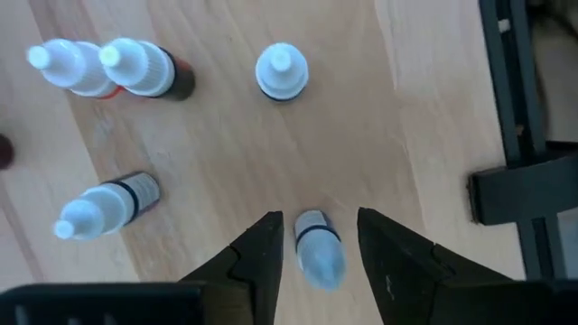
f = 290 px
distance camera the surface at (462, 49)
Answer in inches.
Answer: 5 inches
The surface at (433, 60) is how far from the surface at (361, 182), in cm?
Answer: 6 centimeters
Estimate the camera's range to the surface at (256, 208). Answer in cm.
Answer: 14 centimeters
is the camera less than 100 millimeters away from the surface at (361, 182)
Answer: No
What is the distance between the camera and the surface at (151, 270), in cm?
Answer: 14 centimeters
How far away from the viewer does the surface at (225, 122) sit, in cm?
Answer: 13 centimeters
